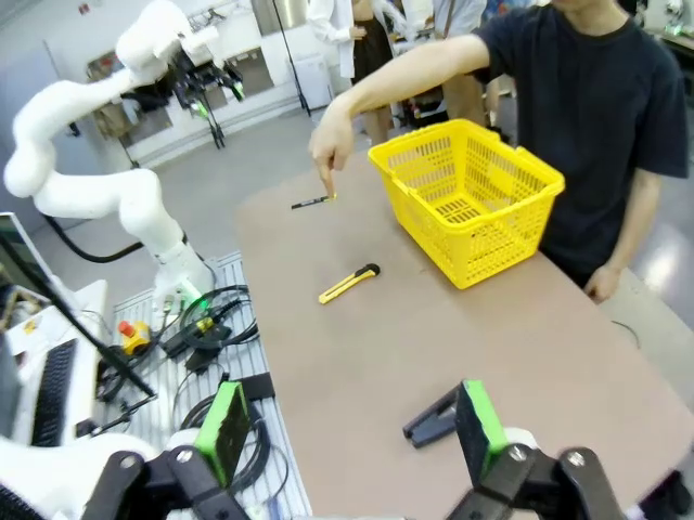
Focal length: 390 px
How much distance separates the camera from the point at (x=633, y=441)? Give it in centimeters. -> 43.9 cm
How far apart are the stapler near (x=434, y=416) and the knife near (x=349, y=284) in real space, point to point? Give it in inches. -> 13.7 in
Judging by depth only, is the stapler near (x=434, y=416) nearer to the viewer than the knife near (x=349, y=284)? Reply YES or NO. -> YES
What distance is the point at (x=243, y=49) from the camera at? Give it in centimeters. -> 375.9 cm
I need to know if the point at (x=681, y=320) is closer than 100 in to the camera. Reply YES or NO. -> YES
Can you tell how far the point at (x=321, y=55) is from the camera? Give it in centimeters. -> 387.0 cm
